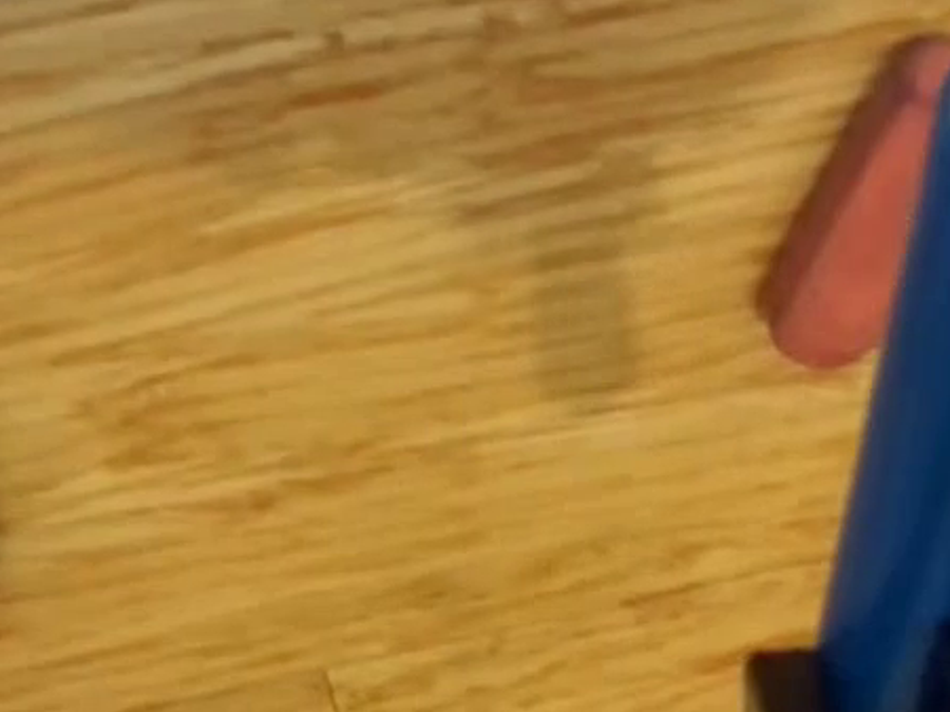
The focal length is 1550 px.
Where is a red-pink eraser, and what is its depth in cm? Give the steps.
Pixel: (830, 282)
Edge pixels: (798, 362), (949, 38)
Apparent size = sqrt((949 - 798)^2 + (362 - 38)^2) = 357 px
Real size ≈ 5.8 cm
Depth = focal length * real size / apparent size = 1550 * 5.8 / 357 = 25.2 cm
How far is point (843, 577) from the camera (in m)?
0.153
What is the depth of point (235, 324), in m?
0.264
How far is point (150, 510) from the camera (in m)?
0.282
